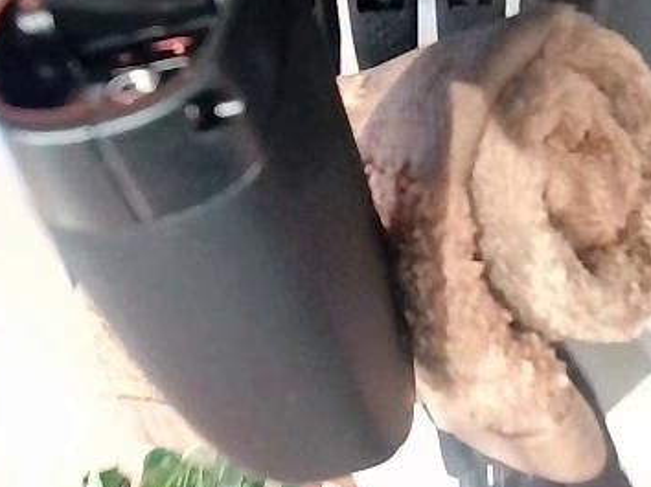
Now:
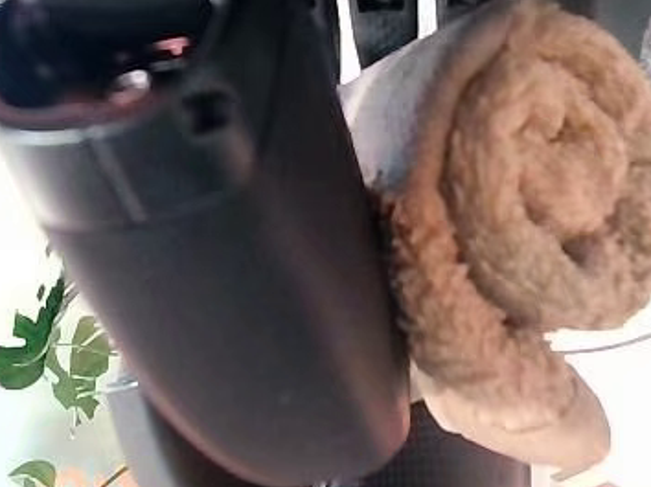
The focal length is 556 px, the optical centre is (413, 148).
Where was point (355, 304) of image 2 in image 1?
on the gripper
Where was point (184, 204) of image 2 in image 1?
on the gripper
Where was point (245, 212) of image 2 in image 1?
on the gripper
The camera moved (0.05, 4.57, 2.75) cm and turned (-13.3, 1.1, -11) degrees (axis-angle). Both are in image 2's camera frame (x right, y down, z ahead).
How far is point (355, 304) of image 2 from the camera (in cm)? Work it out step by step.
Same point in image 1: it moves with the camera, so can't triangulate
Depth ≈ 8.2 cm
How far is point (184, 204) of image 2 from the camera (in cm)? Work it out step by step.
Same point in image 1: it moves with the camera, so can't triangulate
Depth ≈ 6.0 cm
